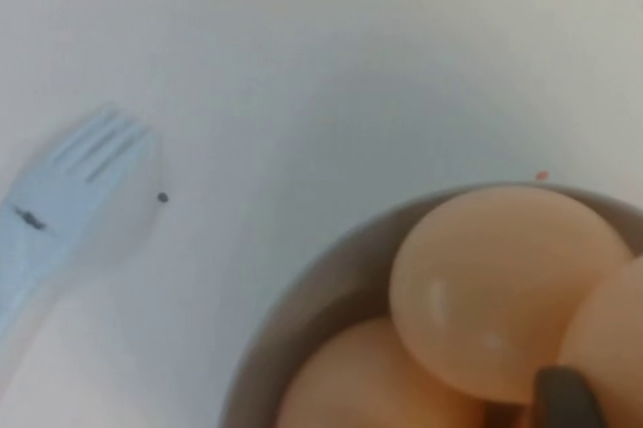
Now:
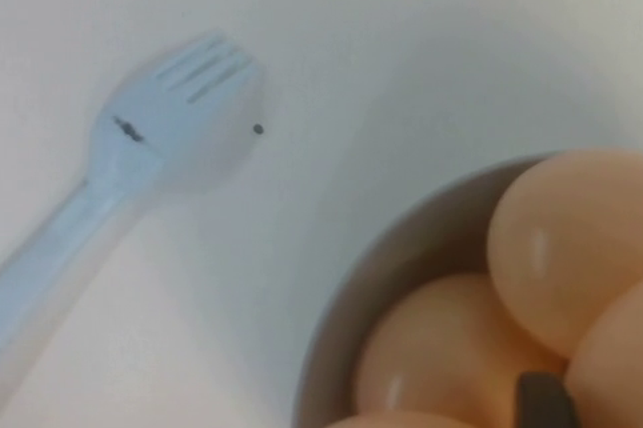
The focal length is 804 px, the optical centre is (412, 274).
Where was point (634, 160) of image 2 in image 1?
[509, 192]
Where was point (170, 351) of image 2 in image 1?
out of view
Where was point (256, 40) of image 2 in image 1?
[150, 109]
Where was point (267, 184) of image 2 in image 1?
[178, 252]
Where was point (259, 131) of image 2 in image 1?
[164, 199]
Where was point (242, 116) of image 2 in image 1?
[145, 186]
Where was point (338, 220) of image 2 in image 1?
[253, 278]
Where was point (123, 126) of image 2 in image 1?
[24, 215]
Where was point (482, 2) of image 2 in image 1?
[367, 41]
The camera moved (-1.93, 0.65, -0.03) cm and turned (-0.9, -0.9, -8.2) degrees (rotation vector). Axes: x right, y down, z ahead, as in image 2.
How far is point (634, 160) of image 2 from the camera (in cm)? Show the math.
Same point in image 1: (509, 192)
Lens distortion: small
With the camera's turn undone = (509, 192) rotated by (0.9, 0.9, 8.2) degrees = (534, 195)
Parallax in x = 534 - 634 = -100 px
Pixels from centre = 534 - 412 = 122 px
Depth = (focal length × move right - pixels from centre × move ahead) / parallax = (804 × (-1.93) - 122 × (-0.03)) / (-100) = (-1551.72 - (-3.66)) / (-100) = -1548.06 / (-100) = 15.5 cm
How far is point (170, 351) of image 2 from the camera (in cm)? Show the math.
Same point in image 1: out of view, so can't triangulate
Estimated depth ≈ 22.4 cm
